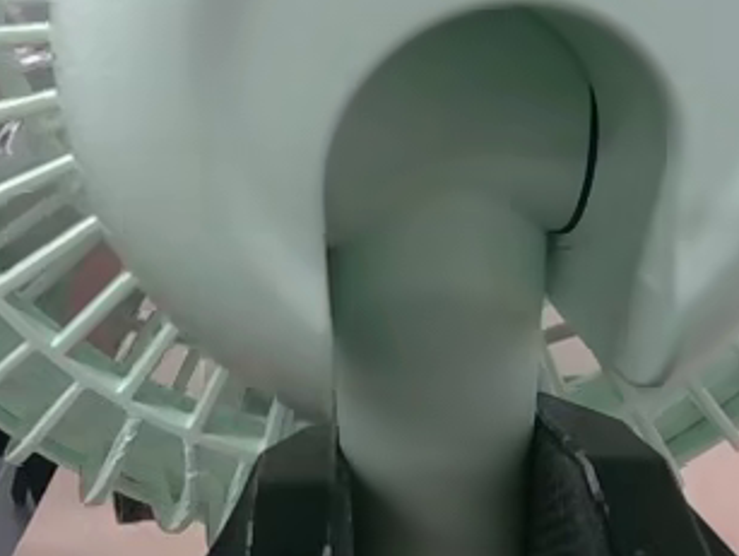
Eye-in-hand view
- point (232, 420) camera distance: 4.2 inches
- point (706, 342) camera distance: 2.7 inches
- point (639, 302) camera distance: 2.6 inches
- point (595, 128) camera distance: 2.7 inches
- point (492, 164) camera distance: 2.7 inches
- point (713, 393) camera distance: 4.5 inches
